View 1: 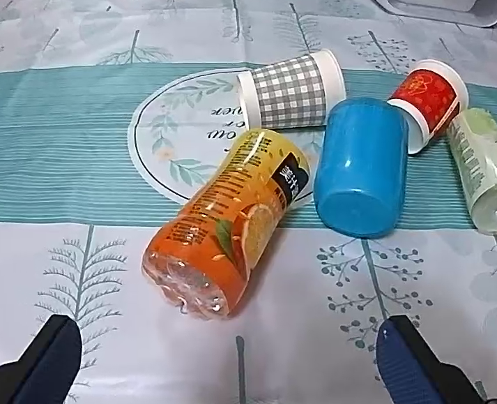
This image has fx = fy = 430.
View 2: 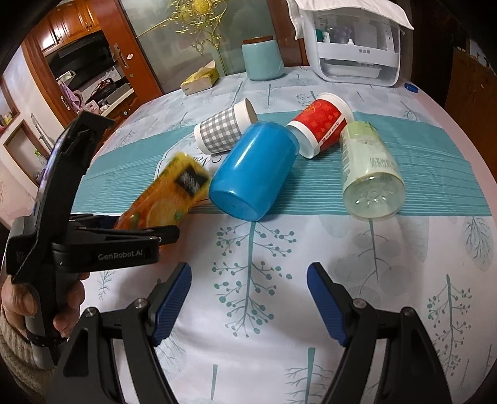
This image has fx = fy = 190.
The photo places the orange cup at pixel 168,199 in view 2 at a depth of 0.18m.
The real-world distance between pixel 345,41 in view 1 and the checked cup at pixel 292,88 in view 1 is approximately 0.22m.
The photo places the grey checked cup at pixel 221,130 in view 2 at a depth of 0.23m.
